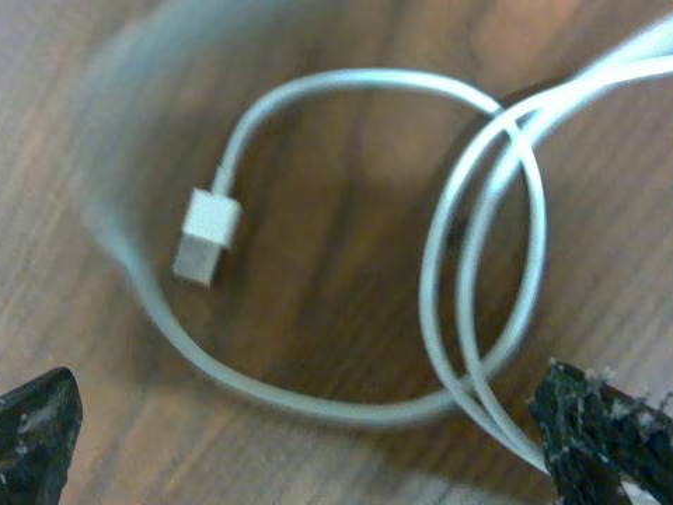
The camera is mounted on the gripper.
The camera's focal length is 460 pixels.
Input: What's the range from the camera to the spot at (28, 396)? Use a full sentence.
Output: From the look of it, the spot at (28, 396) is 0.077 m from the camera.
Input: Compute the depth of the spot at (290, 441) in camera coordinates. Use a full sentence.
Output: The camera is separated from the spot at (290, 441) by 0.123 m.
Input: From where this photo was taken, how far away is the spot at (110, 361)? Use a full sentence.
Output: The camera depth at the spot at (110, 361) is 0.140 m.
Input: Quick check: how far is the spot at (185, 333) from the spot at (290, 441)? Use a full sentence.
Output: A straight line from the spot at (185, 333) to the spot at (290, 441) would be 0.044 m long.
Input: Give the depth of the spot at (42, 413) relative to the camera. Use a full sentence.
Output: Along the camera's viewing axis, the spot at (42, 413) is 0.077 m out.
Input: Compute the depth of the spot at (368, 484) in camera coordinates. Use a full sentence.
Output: The camera depth at the spot at (368, 484) is 0.117 m.
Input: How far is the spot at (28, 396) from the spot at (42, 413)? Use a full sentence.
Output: The Euclidean distance from the spot at (28, 396) to the spot at (42, 413) measures 0.004 m.
